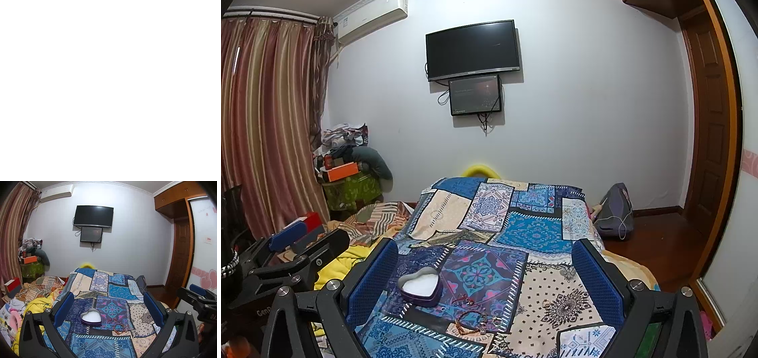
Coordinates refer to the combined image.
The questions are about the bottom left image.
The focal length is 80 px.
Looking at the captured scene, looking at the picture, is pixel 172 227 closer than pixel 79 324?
No

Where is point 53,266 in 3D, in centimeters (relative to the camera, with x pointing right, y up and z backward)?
(-118.1, 5.2, -148.7)

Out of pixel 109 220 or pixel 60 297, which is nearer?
pixel 60 297

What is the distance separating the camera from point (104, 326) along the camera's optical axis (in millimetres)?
312

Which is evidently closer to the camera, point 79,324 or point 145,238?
point 79,324

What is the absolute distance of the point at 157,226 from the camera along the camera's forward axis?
1570mm

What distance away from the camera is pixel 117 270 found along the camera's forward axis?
172.5cm

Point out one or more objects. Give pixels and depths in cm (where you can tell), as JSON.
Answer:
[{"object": "patchwork cloth", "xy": [103, 344]}, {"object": "purple heart-shaped tin", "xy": [91, 318], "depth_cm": 32.2}, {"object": "TV", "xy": [93, 216], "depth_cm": 129.9}]

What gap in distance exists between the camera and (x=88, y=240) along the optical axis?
1.405m

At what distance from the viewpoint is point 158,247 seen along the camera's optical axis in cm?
171.0

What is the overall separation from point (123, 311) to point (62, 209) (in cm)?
196.3

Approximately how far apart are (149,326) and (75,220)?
1724 millimetres

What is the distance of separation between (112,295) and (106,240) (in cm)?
116.7

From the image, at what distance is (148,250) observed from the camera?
1.690 meters

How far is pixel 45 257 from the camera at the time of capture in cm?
127.6

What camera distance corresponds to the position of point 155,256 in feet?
5.764

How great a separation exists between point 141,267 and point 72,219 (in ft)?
5.843

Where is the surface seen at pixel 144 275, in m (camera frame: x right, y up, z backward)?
(0.861, -0.161, -1.856)
